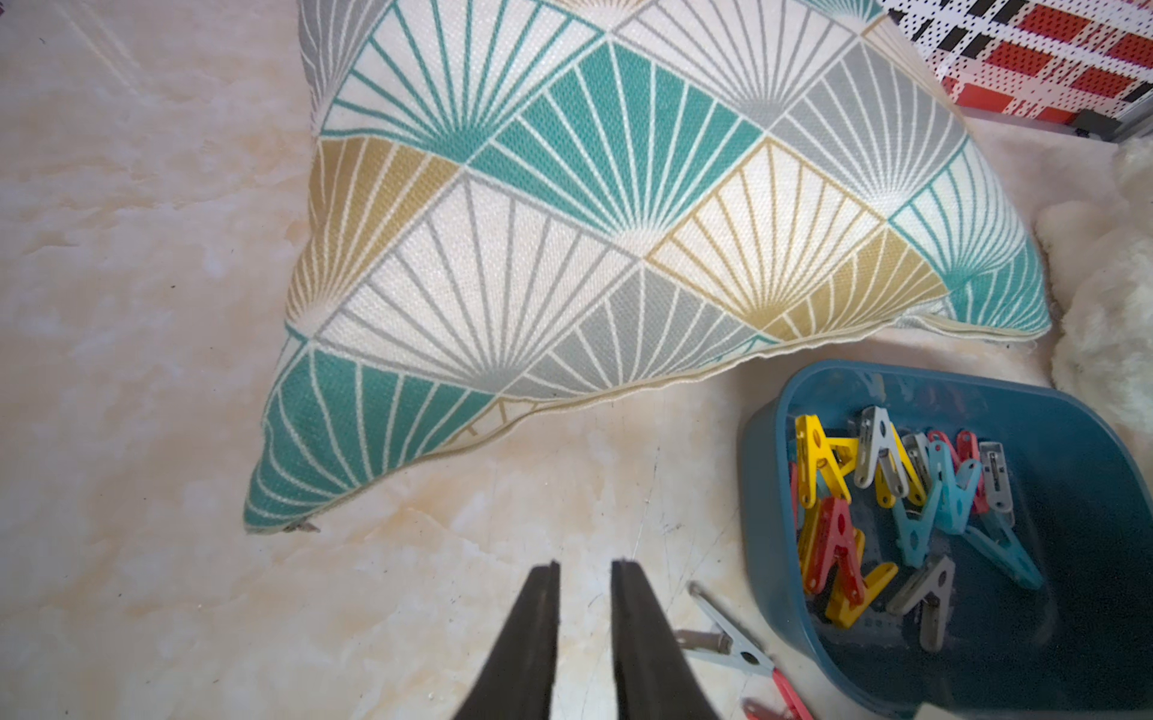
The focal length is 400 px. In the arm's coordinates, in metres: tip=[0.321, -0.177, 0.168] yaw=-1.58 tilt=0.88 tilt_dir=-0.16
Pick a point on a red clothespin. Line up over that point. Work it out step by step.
Red clothespin: pixel (835, 548)
Where the gripper would land: (534, 556)
Error right in the picture ≈ 0.182 m
Error up in the picture ≈ 0.002 m
Picture right, in the arm's axes = (cos(yaw), sin(yaw)) = (cos(-1.58), sin(-1.58)) = (-0.009, -1.000)
Picture up, in the arm's axes = (-sin(yaw), cos(yaw)) = (1.000, -0.009)
Move = error right * picture right + error up * picture up = 0.182 * (-0.009, -1.000) + 0.002 * (1.000, -0.009) = (0.000, -0.182) m
Goal = tip + move = (0.321, -0.177) + (0.000, -0.182) = (0.321, -0.359) m
Distance to move = sqrt(0.000^2 + (-0.182)^2) = 0.182 m
Lined up before the move (within 0.02 m)? 0.182 >= 0.02, so no
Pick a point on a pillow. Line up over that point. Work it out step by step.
Pillow: pixel (622, 196)
Where the gripper would land: (534, 556)
Error right in the picture ≈ 0.019 m
Error up in the picture ≈ 0.122 m
Picture right, in the arm's axes = (cos(yaw), sin(yaw)) = (cos(-1.58), sin(-1.58)) = (-0.009, -1.000)
Picture up, in the arm's axes = (-sin(yaw), cos(yaw)) = (1.000, -0.009)
Move = error right * picture right + error up * picture up = 0.019 * (-0.009, -1.000) + 0.122 * (1.000, -0.009) = (0.122, -0.020) m
Goal = tip + move = (0.321, -0.177) + (0.122, -0.020) = (0.443, -0.197) m
Distance to move = sqrt(0.122^2 + (-0.020)^2) = 0.124 m
Lined up before the move (within 0.02 m)? 0.124 >= 0.02, so no
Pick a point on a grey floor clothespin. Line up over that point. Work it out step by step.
Grey floor clothespin: pixel (926, 588)
Where the gripper would land: (534, 556)
Error right in the picture ≈ 0.251 m
Error up in the picture ≈ -0.022 m
Picture right, in the arm's axes = (cos(yaw), sin(yaw)) = (cos(-1.58), sin(-1.58)) = (-0.009, -1.000)
Picture up, in the arm's axes = (-sin(yaw), cos(yaw)) = (1.000, -0.009)
Move = error right * picture right + error up * picture up = 0.251 * (-0.009, -1.000) + (-0.022) * (1.000, -0.009) = (-0.024, -0.251) m
Goal = tip + move = (0.321, -0.177) + (-0.024, -0.251) = (0.297, -0.428) m
Distance to move = sqrt((-0.024)^2 + (-0.251)^2) = 0.252 m
Lined up before the move (within 0.02 m)? 0.252 >= 0.02, so no
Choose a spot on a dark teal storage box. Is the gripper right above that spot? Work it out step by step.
Dark teal storage box: pixel (1051, 651)
Where the gripper would land: (534, 556)
Error right in the picture ≈ 0.339 m
Error up in the picture ≈ -0.058 m
Picture right, in the arm's axes = (cos(yaw), sin(yaw)) = (cos(-1.58), sin(-1.58)) = (-0.009, -1.000)
Picture up, in the arm's axes = (-sin(yaw), cos(yaw)) = (1.000, -0.009)
Move = error right * picture right + error up * picture up = 0.339 * (-0.009, -1.000) + (-0.058) * (1.000, -0.009) = (-0.061, -0.338) m
Goal = tip + move = (0.321, -0.177) + (-0.061, -0.338) = (0.260, -0.515) m
Distance to move = sqrt((-0.061)^2 + (-0.338)^2) = 0.343 m
Lined up (within 0.02 m)? 0.343 >= 0.02, so no
